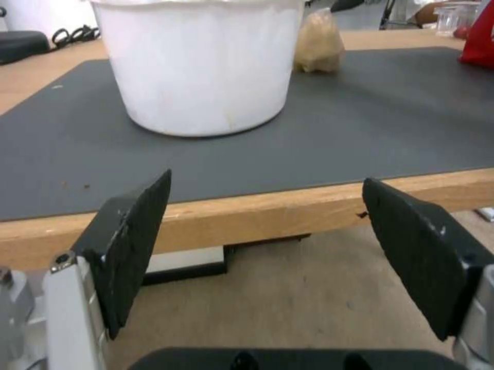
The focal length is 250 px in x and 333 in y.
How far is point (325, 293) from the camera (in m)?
1.072
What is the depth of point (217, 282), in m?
1.117
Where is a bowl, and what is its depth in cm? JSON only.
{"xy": [200, 62], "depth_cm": 21.6}
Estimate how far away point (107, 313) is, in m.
0.078
